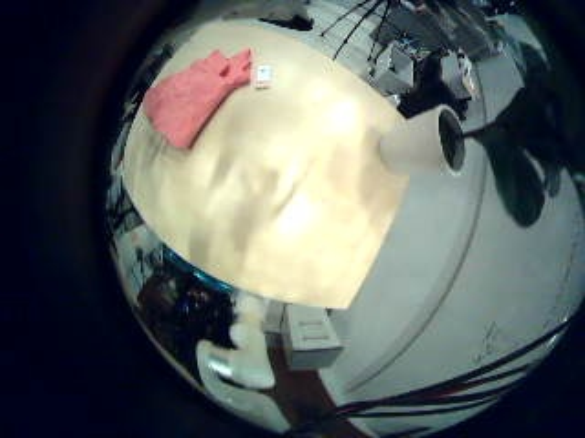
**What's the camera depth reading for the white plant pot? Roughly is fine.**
Estimated at 0.27 metres.

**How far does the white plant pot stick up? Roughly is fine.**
It stands 0.21 metres high.

